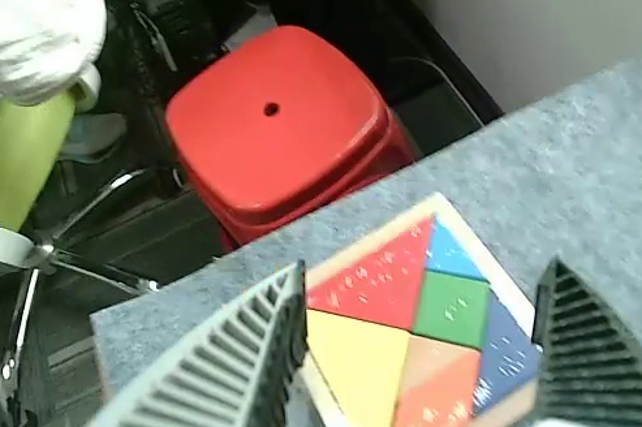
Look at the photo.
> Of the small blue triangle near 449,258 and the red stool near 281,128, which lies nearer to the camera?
the small blue triangle
